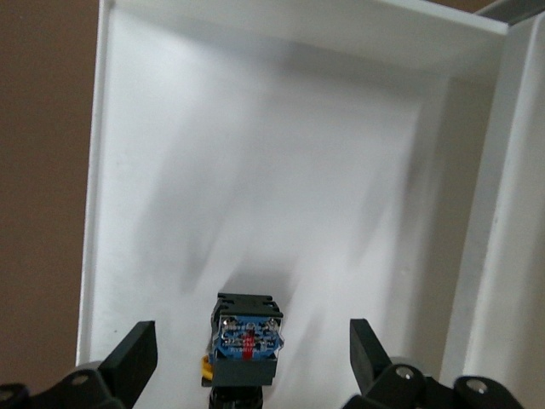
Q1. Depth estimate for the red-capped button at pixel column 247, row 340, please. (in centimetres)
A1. 16.8

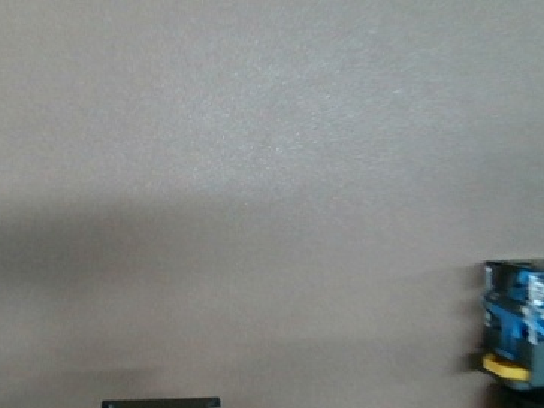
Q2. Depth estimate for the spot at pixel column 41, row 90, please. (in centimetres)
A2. 18.8

